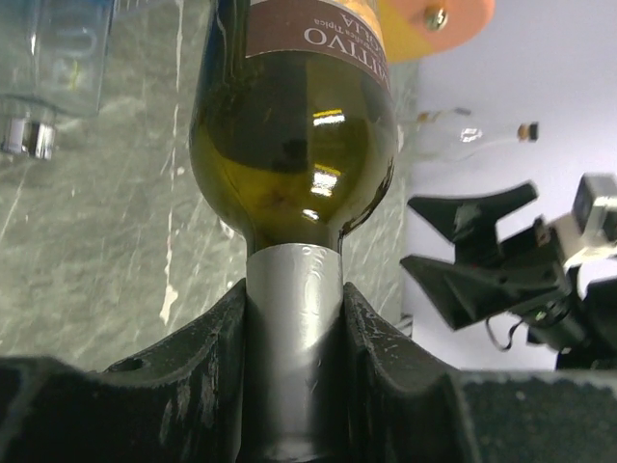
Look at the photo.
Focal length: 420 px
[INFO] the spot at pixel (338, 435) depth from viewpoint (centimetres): 10.5
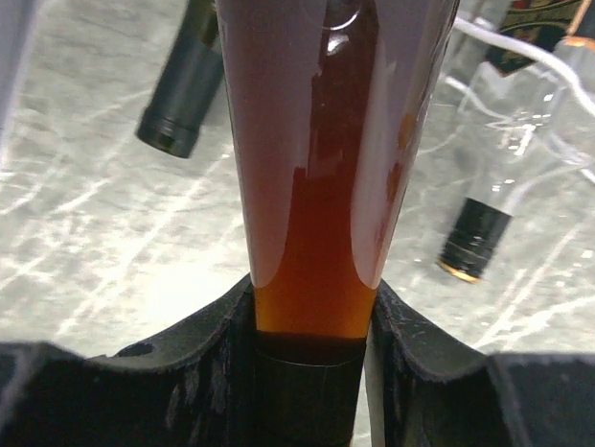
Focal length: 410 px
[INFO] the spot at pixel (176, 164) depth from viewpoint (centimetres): 27.3
